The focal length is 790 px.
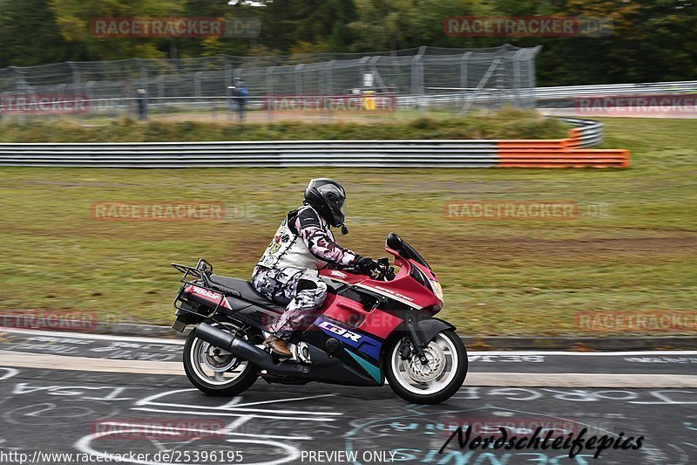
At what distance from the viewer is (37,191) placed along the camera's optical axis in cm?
2239

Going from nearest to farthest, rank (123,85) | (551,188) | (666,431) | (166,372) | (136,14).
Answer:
(666,431) → (166,372) → (551,188) → (123,85) → (136,14)

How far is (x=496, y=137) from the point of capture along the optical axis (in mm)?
24344

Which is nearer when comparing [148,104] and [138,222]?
[138,222]

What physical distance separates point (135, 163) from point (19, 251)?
12193 mm

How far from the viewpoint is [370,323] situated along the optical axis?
6.71 meters

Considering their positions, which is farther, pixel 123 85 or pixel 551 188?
pixel 123 85

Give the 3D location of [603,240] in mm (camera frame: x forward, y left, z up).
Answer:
(15031, -4875, -150)

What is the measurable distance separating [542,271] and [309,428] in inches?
288

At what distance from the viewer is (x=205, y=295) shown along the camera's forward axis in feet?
23.1

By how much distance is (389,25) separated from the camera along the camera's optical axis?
59.6 metres

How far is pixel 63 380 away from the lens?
24.3ft

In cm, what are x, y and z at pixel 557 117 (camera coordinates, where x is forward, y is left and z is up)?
(2788, -740, 408)

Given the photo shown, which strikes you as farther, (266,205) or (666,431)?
(266,205)

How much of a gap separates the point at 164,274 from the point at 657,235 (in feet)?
31.2

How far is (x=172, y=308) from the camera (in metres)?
10.2

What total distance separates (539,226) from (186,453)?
471 inches

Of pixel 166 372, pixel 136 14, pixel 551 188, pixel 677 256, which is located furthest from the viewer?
pixel 136 14

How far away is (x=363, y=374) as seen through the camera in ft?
21.9

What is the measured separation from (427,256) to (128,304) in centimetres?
547

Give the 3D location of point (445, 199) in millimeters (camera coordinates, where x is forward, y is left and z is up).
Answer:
(19500, -2411, 822)

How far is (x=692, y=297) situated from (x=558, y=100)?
30342 mm

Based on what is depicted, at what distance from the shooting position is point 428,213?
17922 millimetres
